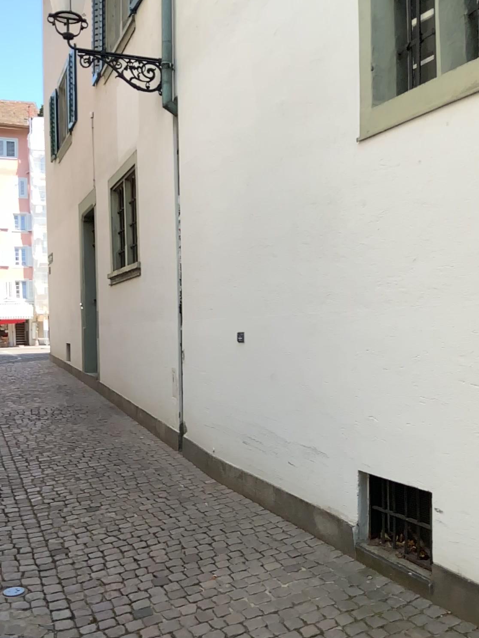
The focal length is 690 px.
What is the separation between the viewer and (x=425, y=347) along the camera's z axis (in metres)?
3.33

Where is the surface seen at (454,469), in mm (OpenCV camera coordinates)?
(995, 699, 3133)

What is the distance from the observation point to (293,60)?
4501 mm

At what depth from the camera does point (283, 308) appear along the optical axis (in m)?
4.65

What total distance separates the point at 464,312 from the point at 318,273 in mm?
1270

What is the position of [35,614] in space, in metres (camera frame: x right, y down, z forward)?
(-1.03, 1.49, 3.43)

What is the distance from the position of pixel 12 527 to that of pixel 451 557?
114 inches

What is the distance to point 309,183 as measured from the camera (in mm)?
4311

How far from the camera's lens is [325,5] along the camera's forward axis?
4117mm

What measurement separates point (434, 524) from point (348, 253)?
1557mm

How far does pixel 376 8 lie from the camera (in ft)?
12.5

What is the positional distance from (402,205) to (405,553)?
1822mm

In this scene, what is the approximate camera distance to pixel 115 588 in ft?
12.0

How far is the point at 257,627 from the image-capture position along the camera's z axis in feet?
10.3

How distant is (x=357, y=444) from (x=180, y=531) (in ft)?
4.52

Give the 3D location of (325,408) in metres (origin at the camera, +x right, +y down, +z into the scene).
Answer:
(0.52, 0.55, 4.16)

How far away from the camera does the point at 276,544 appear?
4092mm

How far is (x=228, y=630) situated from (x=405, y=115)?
2640 mm
